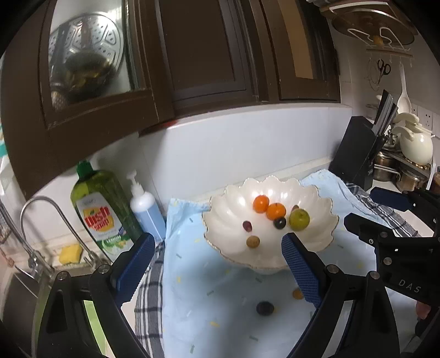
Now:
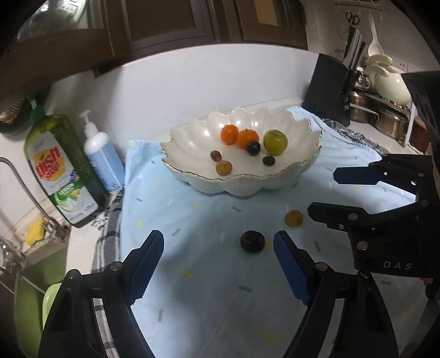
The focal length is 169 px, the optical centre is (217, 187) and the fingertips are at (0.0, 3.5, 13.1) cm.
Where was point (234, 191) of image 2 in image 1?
[258, 268]
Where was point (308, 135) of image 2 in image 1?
[328, 217]
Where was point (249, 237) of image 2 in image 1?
[263, 307]
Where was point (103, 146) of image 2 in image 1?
[149, 208]
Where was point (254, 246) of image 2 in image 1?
[266, 312]
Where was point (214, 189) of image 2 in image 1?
[242, 261]
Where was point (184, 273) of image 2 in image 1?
[213, 324]
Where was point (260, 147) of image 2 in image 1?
[285, 222]
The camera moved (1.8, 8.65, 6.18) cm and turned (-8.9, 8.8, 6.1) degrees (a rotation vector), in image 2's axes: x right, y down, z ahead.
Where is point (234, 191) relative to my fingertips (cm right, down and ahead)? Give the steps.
In image 1: (258, 268)
Lens distortion: too large to triangulate
Estimated depth: about 21.0 cm
Right of the camera = (x - centre x) * depth / focal length = (234 - 217) * 21.0 / 169 = 2.1 cm
Down from the camera = (y - centre y) * depth / focal length = (191 - 187) * 21.0 / 169 = 0.5 cm
From the fingertips = (right, down, depth) - fingertips = (2.1, 0.5, 21.0) - (0.0, 3.5, 13.1) = (2.1, -3.0, 7.9) cm
If I closed now, would that point be between the fingertips? no
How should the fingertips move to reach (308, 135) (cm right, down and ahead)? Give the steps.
In image 1: (328, 217)
Lens distortion: too large to triangulate
Estimated depth: about 27.0 cm
Right of the camera: about 16.8 cm
Down from the camera: about -9.6 cm
From the fingertips = (right, down, depth) - fingertips = (16.8, -9.6, 27.0) - (0.0, 3.5, 13.1) = (16.8, -13.1, 13.9) cm
If I closed now, would that point be between the fingertips? no
